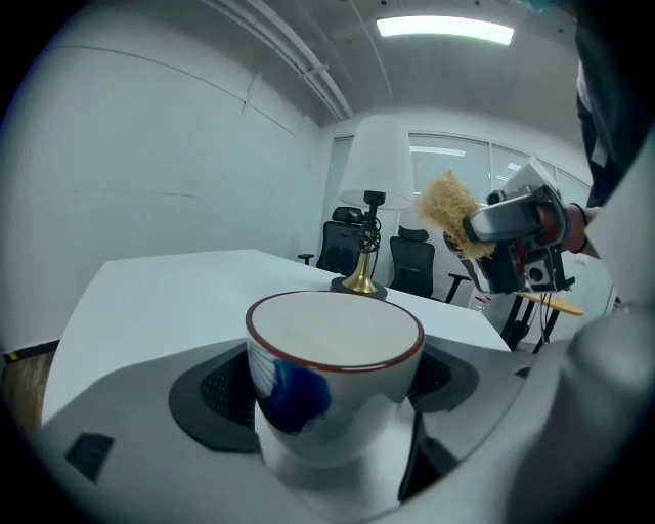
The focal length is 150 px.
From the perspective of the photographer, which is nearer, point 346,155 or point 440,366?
point 440,366

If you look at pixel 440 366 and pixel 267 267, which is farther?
pixel 267 267

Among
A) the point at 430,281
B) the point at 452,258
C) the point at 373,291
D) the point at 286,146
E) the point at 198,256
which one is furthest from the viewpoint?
the point at 286,146

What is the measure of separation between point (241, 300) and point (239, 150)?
5.528 ft

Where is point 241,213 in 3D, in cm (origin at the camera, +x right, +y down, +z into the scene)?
(-91.2, -49.0, 143.1)

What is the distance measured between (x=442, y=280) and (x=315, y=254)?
1.823 m

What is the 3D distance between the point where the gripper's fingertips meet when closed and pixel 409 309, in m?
0.262

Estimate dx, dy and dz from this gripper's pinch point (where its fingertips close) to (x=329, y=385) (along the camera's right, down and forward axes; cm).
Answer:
(-0.8, 0.7, -4.7)

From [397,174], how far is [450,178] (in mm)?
147

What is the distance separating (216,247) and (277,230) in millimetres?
779

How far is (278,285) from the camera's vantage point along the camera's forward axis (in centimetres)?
35.2

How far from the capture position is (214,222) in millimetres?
1223

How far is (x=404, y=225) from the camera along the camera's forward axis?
5.844ft

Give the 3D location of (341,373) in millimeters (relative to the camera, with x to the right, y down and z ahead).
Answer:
(5, 52, 62)

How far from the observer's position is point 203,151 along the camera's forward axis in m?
0.942

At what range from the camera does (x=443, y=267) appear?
1.547 metres

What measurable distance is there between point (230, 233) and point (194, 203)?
0.452 meters

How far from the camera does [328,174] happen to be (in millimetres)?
2164

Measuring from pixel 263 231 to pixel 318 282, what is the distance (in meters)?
1.571

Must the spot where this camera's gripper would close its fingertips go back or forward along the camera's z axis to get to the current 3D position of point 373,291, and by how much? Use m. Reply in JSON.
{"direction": "forward", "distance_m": 0.207}

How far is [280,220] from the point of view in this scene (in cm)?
189.0

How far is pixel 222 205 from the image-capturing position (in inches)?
49.14

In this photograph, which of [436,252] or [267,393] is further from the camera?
[436,252]

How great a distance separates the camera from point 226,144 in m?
1.093

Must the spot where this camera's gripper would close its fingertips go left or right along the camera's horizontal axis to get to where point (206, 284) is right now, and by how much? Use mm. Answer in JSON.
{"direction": "left", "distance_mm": 277}

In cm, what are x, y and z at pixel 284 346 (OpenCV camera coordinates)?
(-2.3, 4.3, 7.0)

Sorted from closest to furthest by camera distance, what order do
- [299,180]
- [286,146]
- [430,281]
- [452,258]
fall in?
[430,281] < [452,258] < [286,146] < [299,180]
